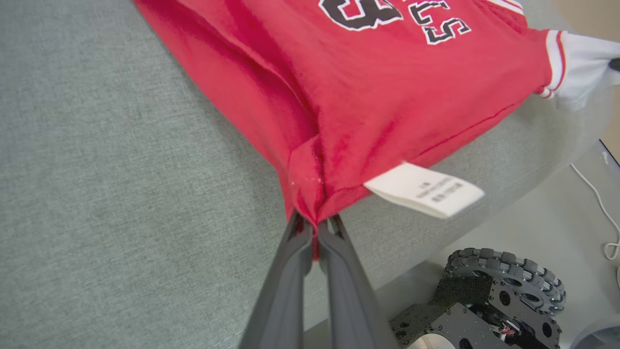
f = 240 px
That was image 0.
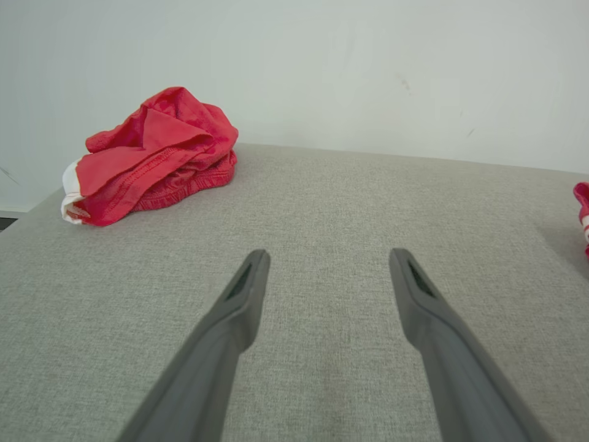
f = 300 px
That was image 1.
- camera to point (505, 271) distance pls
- about 22.4 centimetres
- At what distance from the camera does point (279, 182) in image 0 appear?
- about 13.7 centimetres
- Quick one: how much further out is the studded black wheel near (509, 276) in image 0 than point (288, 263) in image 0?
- about 30.5 centimetres
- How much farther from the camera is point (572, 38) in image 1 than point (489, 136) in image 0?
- 25.3 centimetres
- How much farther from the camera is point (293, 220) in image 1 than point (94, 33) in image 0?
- 14.2 centimetres
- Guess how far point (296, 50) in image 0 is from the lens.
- about 13.6 centimetres
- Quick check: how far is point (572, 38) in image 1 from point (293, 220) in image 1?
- about 62.1 centimetres
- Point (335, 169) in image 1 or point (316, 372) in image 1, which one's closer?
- point (316, 372) in image 1
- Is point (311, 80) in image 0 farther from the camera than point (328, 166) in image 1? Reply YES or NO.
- NO
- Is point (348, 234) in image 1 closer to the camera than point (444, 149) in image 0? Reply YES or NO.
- NO
